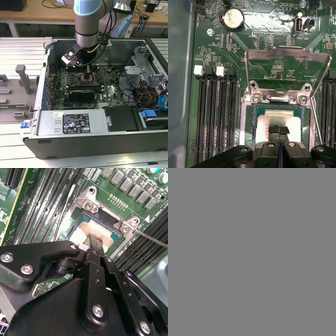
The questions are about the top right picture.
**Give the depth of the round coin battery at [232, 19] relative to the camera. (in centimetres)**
16.6 centimetres

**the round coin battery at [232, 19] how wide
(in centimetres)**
2.5 centimetres

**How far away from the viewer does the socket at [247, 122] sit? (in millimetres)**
166 millimetres

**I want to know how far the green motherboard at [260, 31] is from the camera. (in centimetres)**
17.2 centimetres

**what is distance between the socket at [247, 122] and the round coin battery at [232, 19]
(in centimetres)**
10.5 centimetres

